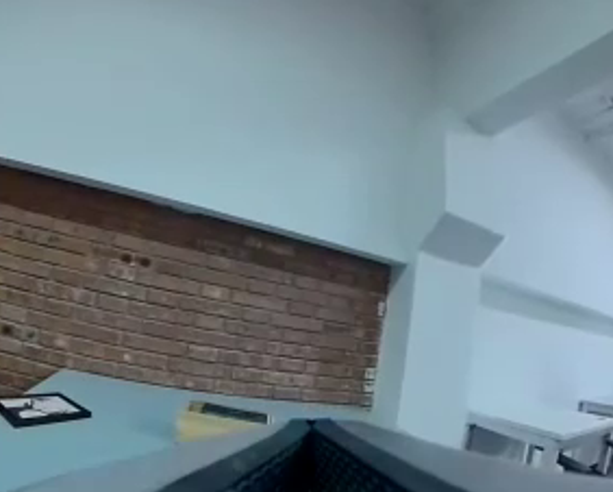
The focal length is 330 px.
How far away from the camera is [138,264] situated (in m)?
1.135

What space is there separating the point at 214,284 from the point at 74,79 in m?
0.946

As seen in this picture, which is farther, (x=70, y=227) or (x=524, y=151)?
(x=524, y=151)

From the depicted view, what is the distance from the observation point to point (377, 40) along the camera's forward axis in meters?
1.615

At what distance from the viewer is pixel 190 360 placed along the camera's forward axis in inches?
45.03

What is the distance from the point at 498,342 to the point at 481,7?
1.924 m

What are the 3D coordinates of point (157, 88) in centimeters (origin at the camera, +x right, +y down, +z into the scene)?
(-56.3, -60.2, 113.2)

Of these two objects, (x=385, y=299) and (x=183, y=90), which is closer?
(x=183, y=90)

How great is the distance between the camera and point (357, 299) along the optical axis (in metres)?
1.447

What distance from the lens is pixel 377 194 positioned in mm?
1420

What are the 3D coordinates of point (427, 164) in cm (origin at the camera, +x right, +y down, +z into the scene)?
(55.2, -37.9, 144.1)

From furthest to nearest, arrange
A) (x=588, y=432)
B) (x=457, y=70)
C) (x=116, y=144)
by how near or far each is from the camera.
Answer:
1. (x=457, y=70)
2. (x=588, y=432)
3. (x=116, y=144)

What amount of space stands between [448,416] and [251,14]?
6.696 ft

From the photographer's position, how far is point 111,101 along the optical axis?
106.0 centimetres

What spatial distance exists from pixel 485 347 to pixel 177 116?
6.444 feet

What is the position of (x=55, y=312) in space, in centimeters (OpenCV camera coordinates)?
(-89.3, 22.7, 99.4)

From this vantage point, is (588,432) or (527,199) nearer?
(588,432)

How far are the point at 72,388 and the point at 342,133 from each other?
1379 millimetres

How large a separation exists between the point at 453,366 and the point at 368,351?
0.393 meters

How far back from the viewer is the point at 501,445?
5.375ft

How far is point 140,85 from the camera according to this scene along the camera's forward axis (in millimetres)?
1108

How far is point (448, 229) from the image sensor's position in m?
1.336

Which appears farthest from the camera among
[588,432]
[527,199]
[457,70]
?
[527,199]
